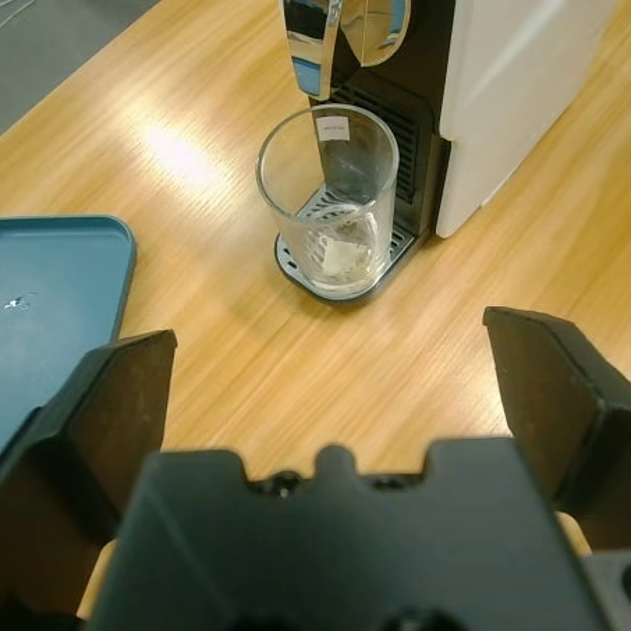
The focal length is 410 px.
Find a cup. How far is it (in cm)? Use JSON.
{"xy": [350, 194], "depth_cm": 28.2}
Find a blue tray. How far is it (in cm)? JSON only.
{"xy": [31, 291], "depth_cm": 33.6}
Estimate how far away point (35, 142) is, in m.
0.391
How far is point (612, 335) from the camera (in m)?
0.270
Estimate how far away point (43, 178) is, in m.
0.375
